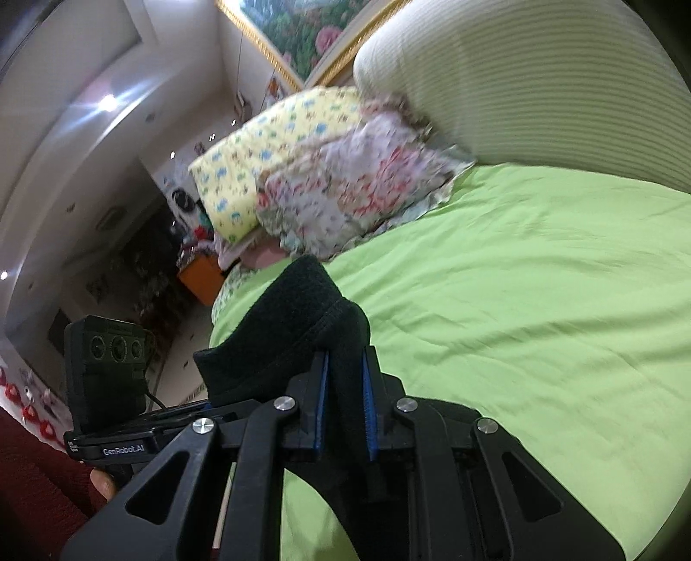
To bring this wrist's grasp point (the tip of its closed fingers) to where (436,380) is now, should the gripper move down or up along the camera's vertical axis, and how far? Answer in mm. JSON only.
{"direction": "down", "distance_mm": 55}

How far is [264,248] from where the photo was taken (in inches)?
25.47

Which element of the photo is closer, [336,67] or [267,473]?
[267,473]

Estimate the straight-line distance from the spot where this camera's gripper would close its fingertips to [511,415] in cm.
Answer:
15.6

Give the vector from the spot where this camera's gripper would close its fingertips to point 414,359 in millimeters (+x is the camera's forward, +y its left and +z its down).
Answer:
(145, -78, 42)

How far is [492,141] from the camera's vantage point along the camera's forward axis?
1.133 feet

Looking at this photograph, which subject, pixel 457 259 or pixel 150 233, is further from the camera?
pixel 150 233

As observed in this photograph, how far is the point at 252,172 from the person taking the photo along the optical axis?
0.554 metres

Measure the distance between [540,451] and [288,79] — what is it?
1.525m

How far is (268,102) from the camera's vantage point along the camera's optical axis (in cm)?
136.1

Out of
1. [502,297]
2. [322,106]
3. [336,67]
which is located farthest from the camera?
[336,67]

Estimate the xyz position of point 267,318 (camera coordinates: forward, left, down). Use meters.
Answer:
(0.116, 0.033, 0.014)

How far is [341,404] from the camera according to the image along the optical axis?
0.382 ft

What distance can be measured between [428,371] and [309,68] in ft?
3.975

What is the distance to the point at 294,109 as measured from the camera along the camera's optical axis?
1.870 ft

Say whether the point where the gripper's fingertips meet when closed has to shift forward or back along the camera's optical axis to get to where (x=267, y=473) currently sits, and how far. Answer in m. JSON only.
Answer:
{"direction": "back", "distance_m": 0.078}

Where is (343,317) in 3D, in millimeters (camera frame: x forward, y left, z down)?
(128, 0, 15)

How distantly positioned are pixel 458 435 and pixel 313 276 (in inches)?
3.62

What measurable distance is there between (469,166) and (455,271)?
243 millimetres

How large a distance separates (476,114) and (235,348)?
18.48 inches

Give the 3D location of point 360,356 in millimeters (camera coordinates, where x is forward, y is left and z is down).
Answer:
(125, -9, 33)

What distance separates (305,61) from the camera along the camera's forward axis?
2.761ft

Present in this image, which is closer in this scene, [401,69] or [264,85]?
[401,69]

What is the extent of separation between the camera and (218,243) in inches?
25.31

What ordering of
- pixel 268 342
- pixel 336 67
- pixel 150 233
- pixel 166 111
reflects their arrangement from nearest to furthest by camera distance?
pixel 268 342, pixel 336 67, pixel 166 111, pixel 150 233

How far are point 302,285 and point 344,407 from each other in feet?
0.199

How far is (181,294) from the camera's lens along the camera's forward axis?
3.571m
